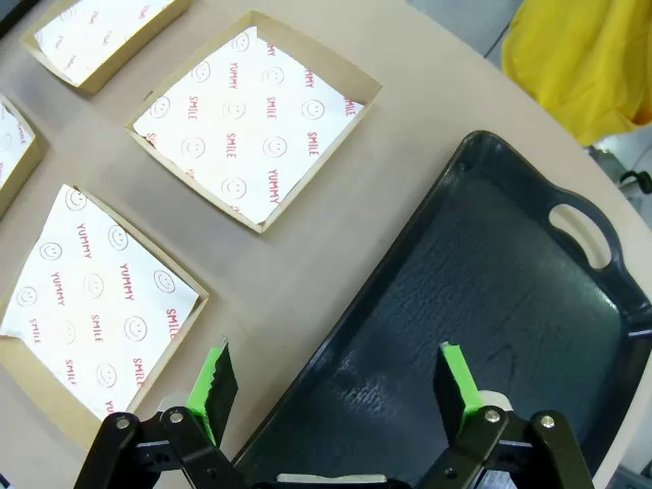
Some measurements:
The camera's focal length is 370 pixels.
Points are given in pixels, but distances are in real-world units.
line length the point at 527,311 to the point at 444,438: 12.1 centimeters
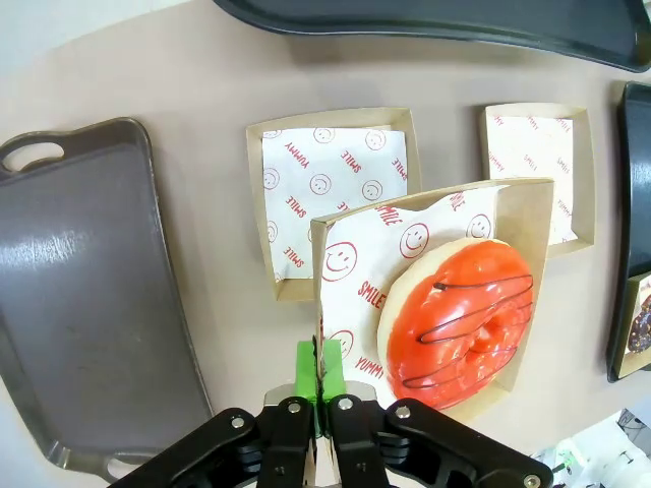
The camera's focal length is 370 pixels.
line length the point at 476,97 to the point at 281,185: 19.7 centimeters
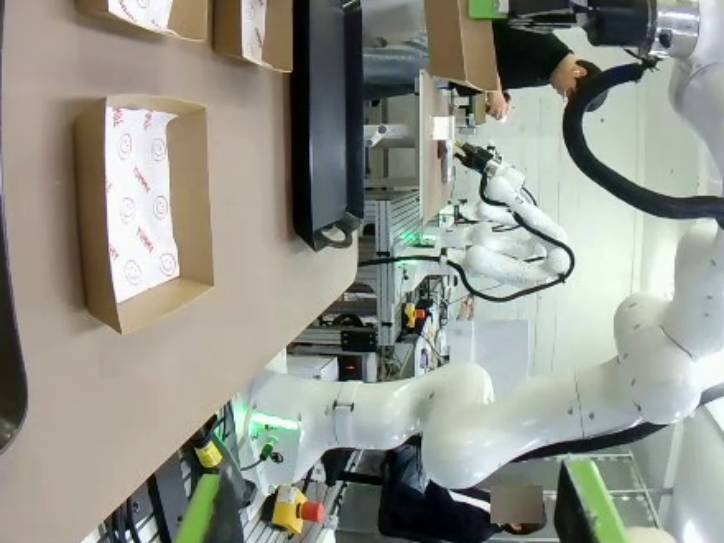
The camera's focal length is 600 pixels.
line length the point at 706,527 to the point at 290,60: 369.2 centimeters
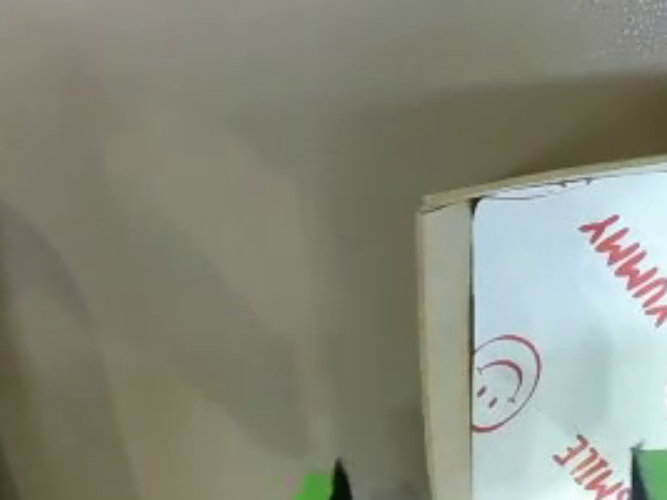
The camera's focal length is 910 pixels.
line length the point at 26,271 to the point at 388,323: 6.7 centimeters
